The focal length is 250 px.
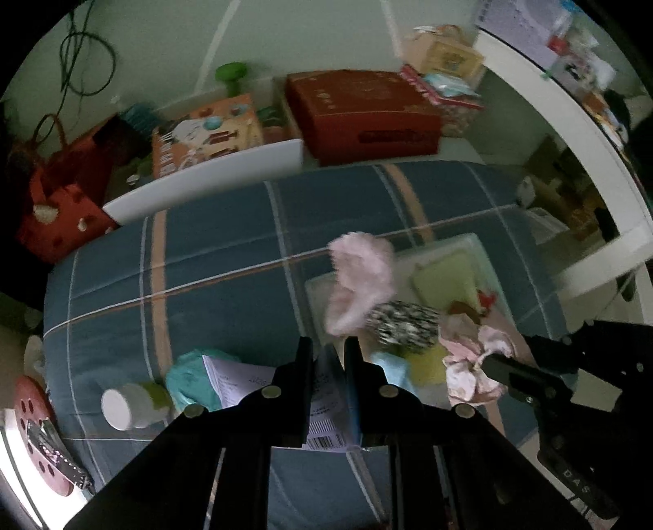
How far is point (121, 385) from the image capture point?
0.262 m

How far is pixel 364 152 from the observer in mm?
496

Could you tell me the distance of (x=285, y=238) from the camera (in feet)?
1.190

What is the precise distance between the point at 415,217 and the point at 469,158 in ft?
1.355

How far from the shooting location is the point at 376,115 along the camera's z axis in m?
0.438

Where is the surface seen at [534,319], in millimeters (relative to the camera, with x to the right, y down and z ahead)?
(395, 74, 347)

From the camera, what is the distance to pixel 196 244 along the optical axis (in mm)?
347

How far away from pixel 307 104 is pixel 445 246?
38.8cm

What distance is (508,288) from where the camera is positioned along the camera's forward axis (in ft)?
1.191

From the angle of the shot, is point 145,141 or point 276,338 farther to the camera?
point 145,141

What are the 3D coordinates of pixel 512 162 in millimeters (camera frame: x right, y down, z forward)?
(1208, -764, 1151)

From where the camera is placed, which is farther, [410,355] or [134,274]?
[134,274]

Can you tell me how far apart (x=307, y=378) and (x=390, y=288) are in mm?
202

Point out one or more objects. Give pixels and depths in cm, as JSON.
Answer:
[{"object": "white printed sheet", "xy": [327, 408], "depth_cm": 10.1}, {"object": "bed", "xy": [204, 253], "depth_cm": 34.4}]

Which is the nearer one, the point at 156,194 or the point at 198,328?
the point at 198,328

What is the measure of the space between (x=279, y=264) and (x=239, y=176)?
198 mm

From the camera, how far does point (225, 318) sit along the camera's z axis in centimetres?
31.7

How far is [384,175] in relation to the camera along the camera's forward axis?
16.71 inches
